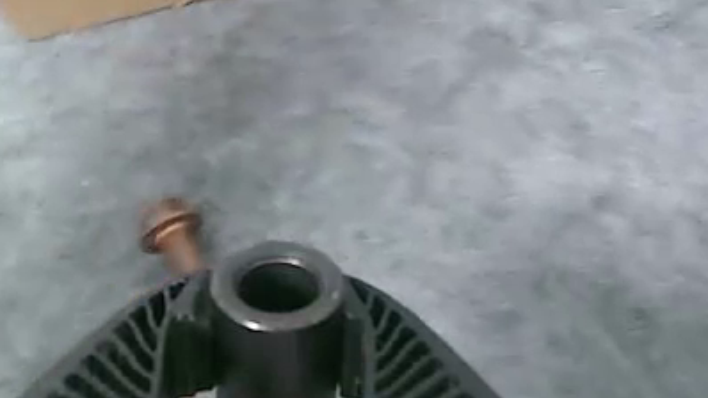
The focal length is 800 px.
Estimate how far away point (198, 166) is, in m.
0.268
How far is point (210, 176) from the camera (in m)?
0.265
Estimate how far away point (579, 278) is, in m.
0.226
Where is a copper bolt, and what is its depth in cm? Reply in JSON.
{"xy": [169, 230], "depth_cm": 24.6}
